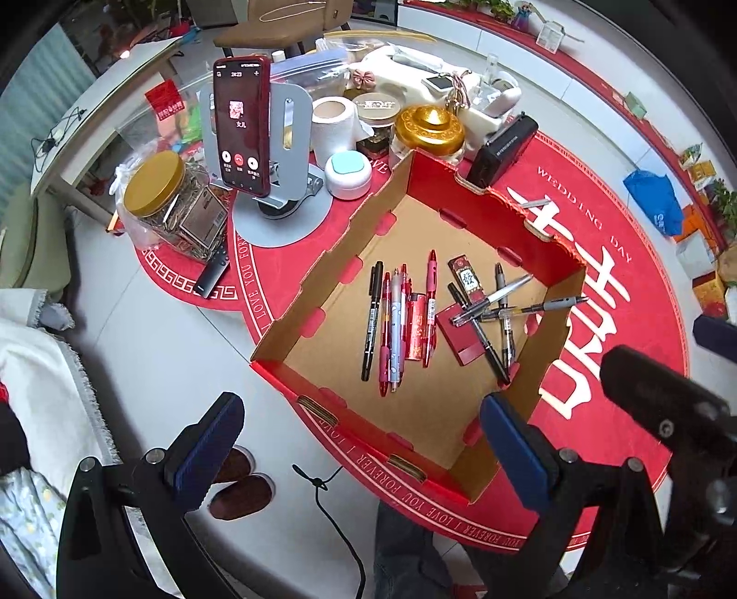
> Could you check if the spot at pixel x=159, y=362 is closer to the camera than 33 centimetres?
no
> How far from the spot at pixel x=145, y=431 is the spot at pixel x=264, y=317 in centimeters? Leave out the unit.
84.7
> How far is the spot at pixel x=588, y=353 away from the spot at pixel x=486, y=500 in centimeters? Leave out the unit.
25.1
